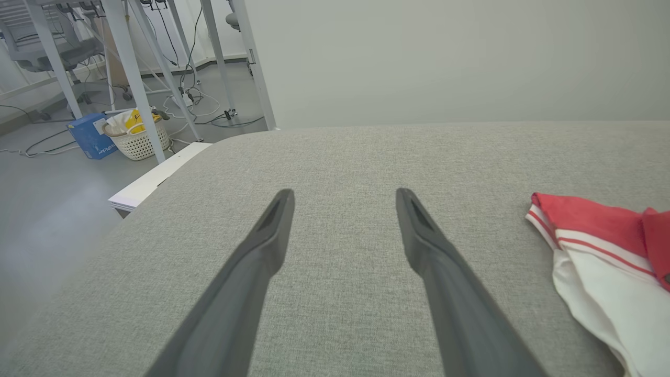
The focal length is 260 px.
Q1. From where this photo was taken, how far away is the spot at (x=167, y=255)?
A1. 24.8 cm

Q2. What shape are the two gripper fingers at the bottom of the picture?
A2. They are long and narrow, with rounded tips.

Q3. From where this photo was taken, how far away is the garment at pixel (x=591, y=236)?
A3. 17.7 cm

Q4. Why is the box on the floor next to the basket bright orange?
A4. The box next to the basket is actually blue, not orange.

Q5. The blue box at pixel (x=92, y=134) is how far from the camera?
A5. 130.7 cm

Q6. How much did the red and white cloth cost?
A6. Can't tell from a photo.

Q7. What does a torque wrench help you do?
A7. It helps you tighten a bolt or nut to a specific torque.

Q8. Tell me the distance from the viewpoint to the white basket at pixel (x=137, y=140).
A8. 123.6 cm

